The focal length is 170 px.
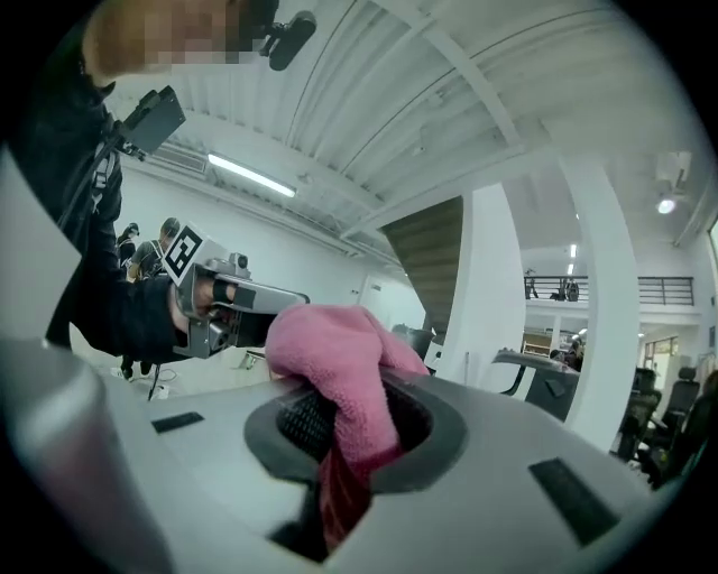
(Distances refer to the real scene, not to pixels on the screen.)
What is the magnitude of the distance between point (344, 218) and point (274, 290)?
2.852 meters

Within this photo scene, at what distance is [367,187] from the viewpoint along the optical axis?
2.008 meters

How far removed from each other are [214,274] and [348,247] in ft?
10.572

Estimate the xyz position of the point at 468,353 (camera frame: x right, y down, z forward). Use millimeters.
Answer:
(882, 551, 1139)

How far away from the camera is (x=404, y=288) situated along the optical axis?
4.677 meters

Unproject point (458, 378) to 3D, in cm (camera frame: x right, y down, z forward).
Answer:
(77.5, 71.9, 107.8)

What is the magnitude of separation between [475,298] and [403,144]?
1.486 meters

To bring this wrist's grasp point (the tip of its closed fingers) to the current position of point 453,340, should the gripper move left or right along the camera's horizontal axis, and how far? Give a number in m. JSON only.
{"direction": "right", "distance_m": 0.689}

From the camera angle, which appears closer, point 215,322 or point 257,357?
point 215,322

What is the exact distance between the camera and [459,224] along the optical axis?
5.680 feet

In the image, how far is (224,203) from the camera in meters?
2.498

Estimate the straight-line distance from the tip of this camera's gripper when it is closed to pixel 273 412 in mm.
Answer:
55

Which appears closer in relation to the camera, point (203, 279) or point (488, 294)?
point (203, 279)

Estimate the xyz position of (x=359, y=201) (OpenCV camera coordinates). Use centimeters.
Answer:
(3.9, -106.2, 203.7)

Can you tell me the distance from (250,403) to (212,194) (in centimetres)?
351.9

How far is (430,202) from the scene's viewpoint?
61.96 inches

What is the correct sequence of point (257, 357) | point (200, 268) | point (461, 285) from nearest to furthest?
point (200, 268)
point (461, 285)
point (257, 357)

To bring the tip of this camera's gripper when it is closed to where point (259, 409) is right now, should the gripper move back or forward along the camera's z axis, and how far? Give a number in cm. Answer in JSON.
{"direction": "back", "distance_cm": 4.7}

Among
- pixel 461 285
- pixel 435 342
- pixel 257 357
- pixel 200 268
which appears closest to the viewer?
pixel 200 268

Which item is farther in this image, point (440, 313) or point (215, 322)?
point (440, 313)

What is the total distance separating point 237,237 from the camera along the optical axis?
264.6 cm

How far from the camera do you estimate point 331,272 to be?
360.5 centimetres

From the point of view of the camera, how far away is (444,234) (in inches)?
77.33

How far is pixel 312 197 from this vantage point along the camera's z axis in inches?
98.00

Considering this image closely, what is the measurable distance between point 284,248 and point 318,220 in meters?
0.863

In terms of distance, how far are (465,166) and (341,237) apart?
7.343 feet

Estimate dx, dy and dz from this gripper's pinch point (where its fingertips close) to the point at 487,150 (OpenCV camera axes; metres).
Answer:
(1.013, -1.079, 0.793)
